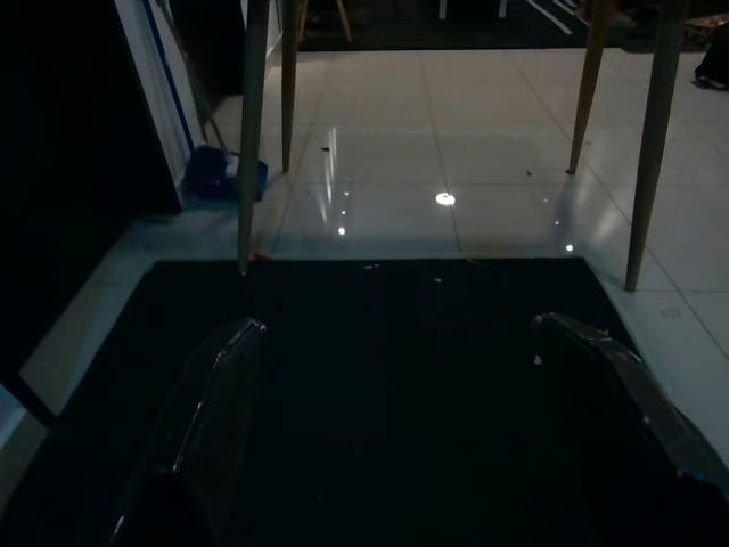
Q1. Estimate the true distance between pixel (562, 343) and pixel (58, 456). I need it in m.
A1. That's roughly 1.099 m.

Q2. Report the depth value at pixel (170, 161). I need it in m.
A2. Its depth is about 1.467 m.

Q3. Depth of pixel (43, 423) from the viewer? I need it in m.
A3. 0.947 m.

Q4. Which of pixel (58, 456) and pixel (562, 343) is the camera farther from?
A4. Farther: pixel (58, 456)

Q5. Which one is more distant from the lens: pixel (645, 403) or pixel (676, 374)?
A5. Farther: pixel (676, 374)

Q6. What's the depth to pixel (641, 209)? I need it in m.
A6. It's roughly 1.117 m from the lens.

